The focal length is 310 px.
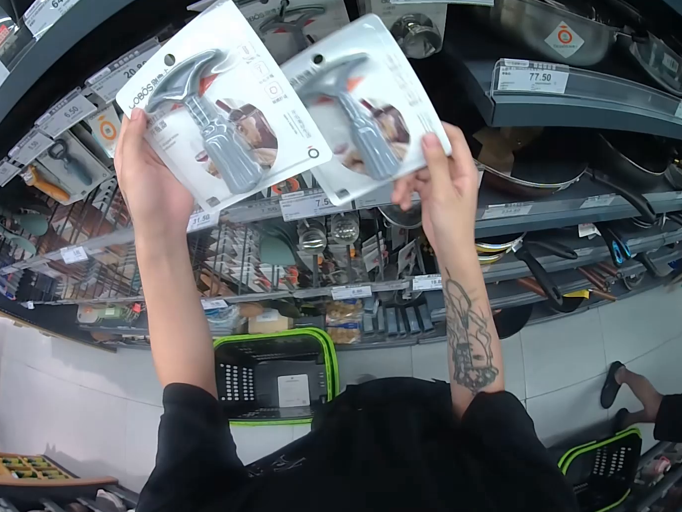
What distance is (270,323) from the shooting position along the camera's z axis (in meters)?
1.432

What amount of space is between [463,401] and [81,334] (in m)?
2.285

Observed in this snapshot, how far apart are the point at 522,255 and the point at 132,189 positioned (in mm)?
747

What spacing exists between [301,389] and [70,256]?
1.221 m

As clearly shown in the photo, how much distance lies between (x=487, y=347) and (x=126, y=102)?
477 mm

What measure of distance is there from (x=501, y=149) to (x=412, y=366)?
1.189 meters

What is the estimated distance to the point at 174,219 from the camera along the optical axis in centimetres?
26.1

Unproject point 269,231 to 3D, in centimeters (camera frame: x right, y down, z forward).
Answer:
(-18.1, -6.2, 76.6)

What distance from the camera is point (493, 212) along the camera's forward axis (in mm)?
492

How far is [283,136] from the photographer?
236 millimetres

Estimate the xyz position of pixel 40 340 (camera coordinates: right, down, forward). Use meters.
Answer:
(-2.737, 0.820, 1.731)

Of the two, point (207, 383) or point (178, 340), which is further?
point (207, 383)

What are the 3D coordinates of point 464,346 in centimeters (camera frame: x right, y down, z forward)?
(16.2, 11.4, 36.1)

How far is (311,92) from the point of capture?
0.880 feet

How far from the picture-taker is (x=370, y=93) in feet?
0.892

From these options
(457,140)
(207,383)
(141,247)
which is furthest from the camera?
(207,383)

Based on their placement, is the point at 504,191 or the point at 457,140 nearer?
the point at 457,140

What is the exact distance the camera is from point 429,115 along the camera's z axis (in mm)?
278

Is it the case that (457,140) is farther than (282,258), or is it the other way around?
(282,258)

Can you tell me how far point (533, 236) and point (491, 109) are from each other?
22.26 inches

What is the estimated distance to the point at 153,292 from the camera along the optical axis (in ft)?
0.920

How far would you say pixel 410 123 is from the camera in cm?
28.6

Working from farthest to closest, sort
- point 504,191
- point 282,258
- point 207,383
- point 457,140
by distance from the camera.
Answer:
point 282,258
point 504,191
point 207,383
point 457,140
